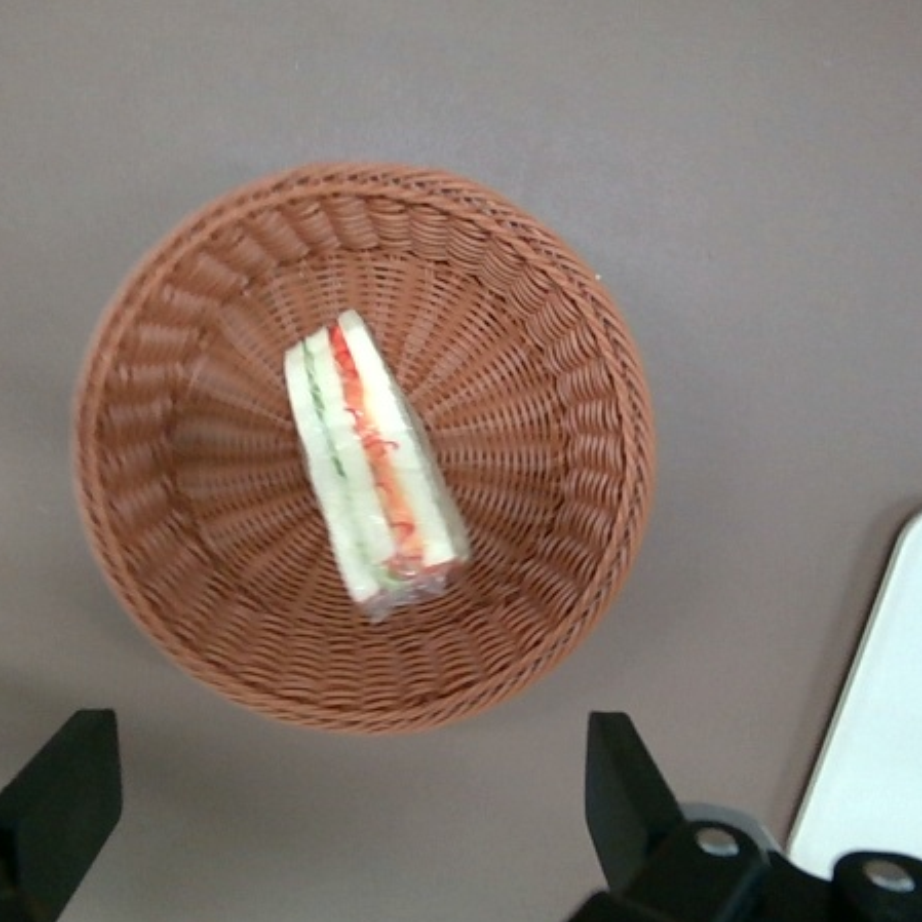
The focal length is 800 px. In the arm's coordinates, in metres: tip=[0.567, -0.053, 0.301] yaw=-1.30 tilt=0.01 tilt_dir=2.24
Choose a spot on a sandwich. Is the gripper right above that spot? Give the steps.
Sandwich: pixel (372, 469)
Going straight down, the gripper lands at: (391, 520)
Offset right in the picture ≈ -0.008 m
Offset up in the picture ≈ 0.019 m
Picture right, in the arm's axes = (cos(yaw), sin(yaw)) = (cos(-1.30), sin(-1.30)) = (0.267, -0.964)
Picture up, in the arm's axes = (-sin(yaw), cos(yaw)) = (0.964, 0.267)
Move = offset right * picture right + offset up * picture up = -0.008 * (0.267, -0.964) + 0.019 * (0.964, 0.267) = (0.016, 0.013) m
New position = tip + move = (0.567, -0.053) + (0.016, 0.013) = (0.583, -0.040) m
Distance to move = sqrt(0.016^2 + 0.013^2) = 0.021 m
Lined up (within 0.02 m)? 0.021 >= 0.02, so no
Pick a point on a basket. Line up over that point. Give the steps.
Basket: pixel (547, 346)
Going straight down, the gripper lands at: (391, 520)
Offset right in the picture ≈ 0.081 m
Offset up in the picture ≈ 0.071 m
Picture right, in the arm's axes = (cos(yaw), sin(yaw)) = (cos(-1.30), sin(-1.30)) = (0.267, -0.964)
Picture up, in the arm's axes = (-sin(yaw), cos(yaw)) = (0.964, 0.267)
Move = offset right * picture right + offset up * picture up = 0.081 * (0.267, -0.964) + 0.071 * (0.964, 0.267) = (0.090, -0.059) m
New position = tip + move = (0.567, -0.053) + (0.090, -0.059) = (0.657, -0.112) m
Distance to move = sqrt(0.090^2 + (-0.059)^2) = 0.108 m
Lined up already (within 0.02 m)? 0.108 >= 0.02, so no
